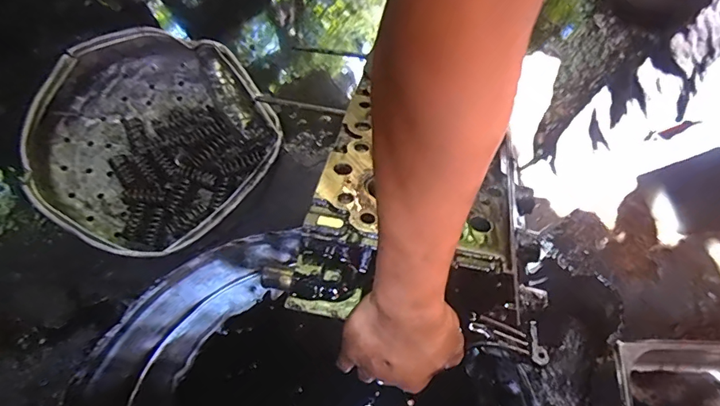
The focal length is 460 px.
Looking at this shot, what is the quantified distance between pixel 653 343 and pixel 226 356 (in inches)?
23.44

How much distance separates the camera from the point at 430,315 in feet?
1.10

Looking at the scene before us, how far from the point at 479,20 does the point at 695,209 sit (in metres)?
0.80

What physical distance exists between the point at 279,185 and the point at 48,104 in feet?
1.36

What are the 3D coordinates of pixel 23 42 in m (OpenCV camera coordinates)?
(-0.686, -0.324, 0.971)

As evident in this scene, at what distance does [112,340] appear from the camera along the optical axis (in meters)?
0.56

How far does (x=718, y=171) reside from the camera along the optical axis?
2.718ft

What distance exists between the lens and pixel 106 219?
801mm

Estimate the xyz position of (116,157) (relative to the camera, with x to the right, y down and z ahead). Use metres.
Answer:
(-0.437, -0.080, 0.839)

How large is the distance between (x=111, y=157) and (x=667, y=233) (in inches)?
39.27

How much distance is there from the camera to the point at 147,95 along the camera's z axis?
897 millimetres

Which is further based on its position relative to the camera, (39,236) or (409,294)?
(39,236)

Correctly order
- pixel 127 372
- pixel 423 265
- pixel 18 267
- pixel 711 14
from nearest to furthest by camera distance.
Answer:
pixel 423 265 → pixel 711 14 → pixel 127 372 → pixel 18 267

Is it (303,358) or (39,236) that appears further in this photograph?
(39,236)

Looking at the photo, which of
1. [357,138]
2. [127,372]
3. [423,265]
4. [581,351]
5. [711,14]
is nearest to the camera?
[423,265]

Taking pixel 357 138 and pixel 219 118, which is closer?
pixel 357 138

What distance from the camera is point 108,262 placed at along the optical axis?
2.568 feet

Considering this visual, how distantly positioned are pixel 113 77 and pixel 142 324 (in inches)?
20.35

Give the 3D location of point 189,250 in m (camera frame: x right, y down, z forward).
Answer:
(-0.280, 0.079, 0.755)

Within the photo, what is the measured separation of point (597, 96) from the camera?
1.986ft

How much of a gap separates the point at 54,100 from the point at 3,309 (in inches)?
14.26

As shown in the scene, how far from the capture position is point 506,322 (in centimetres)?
44.8

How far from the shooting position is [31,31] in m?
0.98
